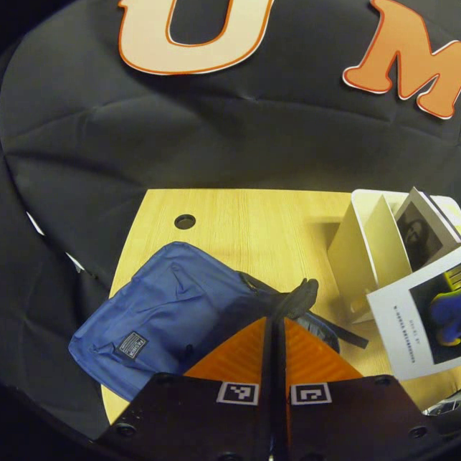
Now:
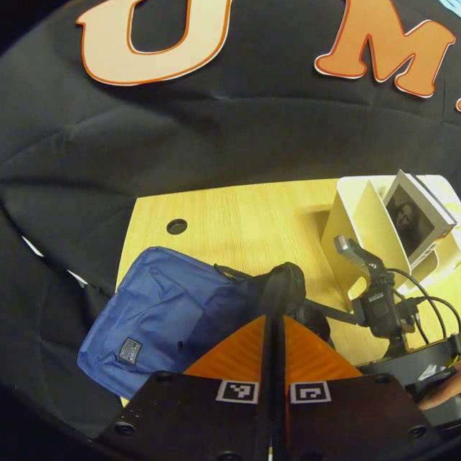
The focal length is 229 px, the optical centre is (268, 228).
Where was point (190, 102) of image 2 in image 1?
[217, 99]
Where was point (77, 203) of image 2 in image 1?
[87, 186]
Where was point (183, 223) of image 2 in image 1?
[191, 219]
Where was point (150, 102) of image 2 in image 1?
[177, 94]
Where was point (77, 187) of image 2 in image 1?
[89, 170]
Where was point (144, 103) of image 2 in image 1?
[172, 94]
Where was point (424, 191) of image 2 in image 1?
[436, 210]
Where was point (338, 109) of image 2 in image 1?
[359, 122]
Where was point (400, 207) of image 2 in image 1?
[410, 224]
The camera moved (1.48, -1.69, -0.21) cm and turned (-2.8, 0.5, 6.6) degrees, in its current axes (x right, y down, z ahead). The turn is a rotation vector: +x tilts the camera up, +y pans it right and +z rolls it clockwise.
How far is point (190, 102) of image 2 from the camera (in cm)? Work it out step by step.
Same point in image 1: (217, 99)
Lens distortion: too large to triangulate
Depth: about 39.7 cm
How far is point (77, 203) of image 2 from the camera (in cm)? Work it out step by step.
Same point in image 1: (87, 186)
Lens distortion: too large to triangulate
Depth: about 50.9 cm
